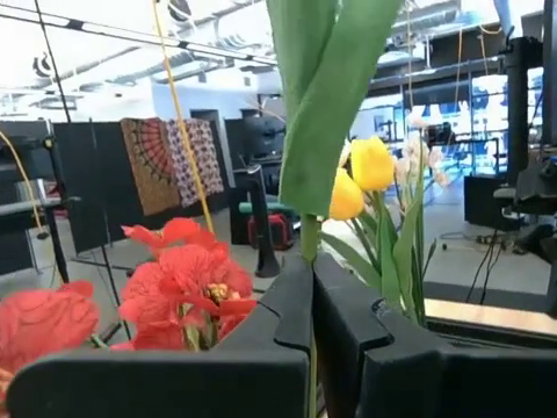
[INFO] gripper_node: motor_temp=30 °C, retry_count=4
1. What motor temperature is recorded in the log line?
The recorded motor temperature is 30 °C.
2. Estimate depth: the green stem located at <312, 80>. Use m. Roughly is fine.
0.1 metres
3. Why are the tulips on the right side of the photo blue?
The tulips on the right are not blue; they are yellow.
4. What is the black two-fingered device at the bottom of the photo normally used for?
Gripping and holding objects
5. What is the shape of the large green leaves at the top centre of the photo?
The leaves are long and broad, with smooth edges.
